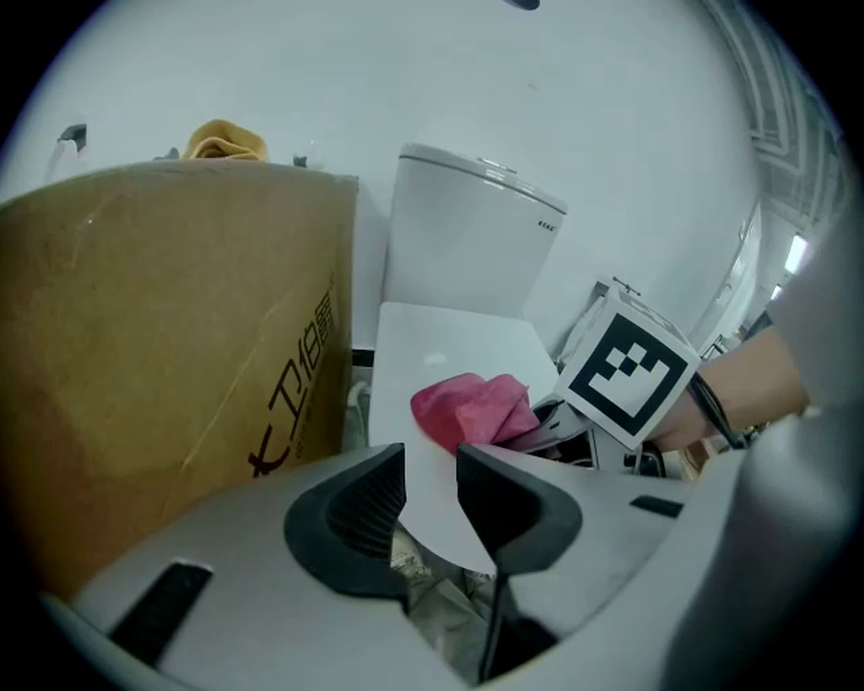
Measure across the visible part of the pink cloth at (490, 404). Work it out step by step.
True size ≈ 12.4 cm
Edges: (422, 428), (527, 392)
Size in the image = sqrt((527 - 422)^2 + (428 - 392)^2) = 111 px
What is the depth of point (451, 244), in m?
0.37
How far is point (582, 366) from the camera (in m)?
0.10
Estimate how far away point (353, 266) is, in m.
0.57
